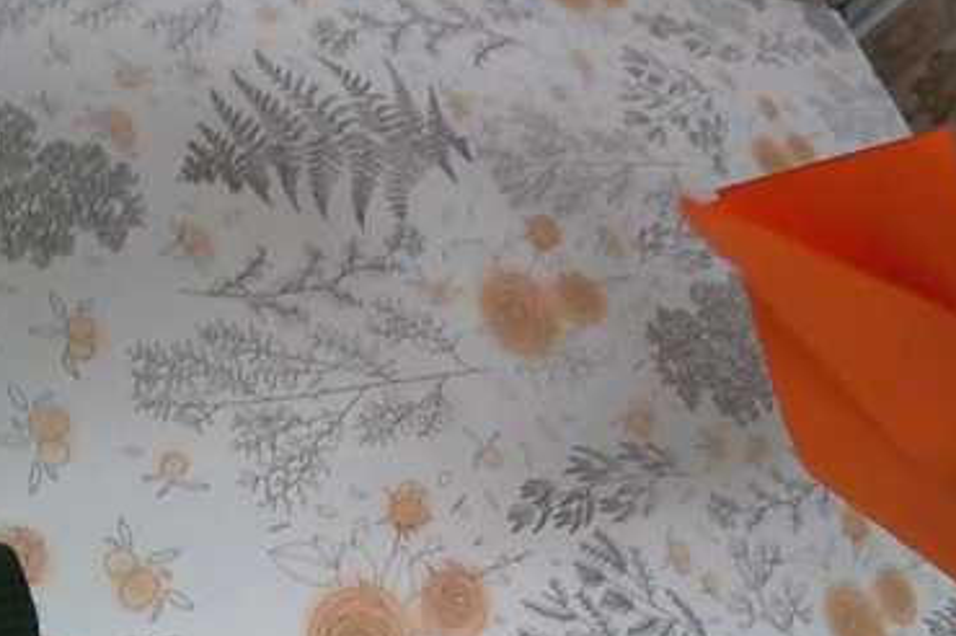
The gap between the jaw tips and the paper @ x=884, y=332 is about 0.218 metres.
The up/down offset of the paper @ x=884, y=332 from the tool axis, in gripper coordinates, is 0.081 metres down.
